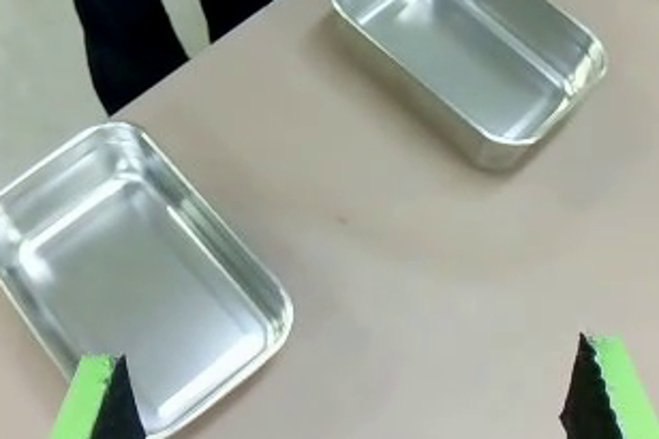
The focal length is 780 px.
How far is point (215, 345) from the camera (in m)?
0.47
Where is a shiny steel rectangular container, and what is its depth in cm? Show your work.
Pixel: (116, 262)
Edge pixels: (45, 349), (212, 210)
Size in the image = √((212 − 45)² + (349 − 210)²) = 217 px
Real size ≈ 13.2 cm
Distance from the camera = focal length × real size / size in the image = 780 × 13.2 / 217 = 47.4 cm
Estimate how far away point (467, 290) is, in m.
0.49
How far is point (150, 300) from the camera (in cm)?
48.5
